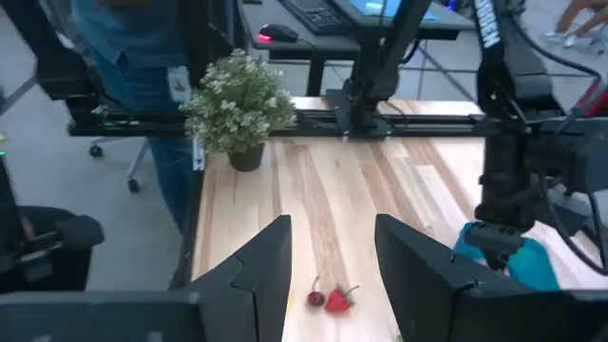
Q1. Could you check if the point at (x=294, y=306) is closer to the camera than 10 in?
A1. No.

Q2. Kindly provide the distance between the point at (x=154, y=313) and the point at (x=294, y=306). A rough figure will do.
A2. 17 in.

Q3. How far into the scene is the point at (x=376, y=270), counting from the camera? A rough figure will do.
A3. 19 in.

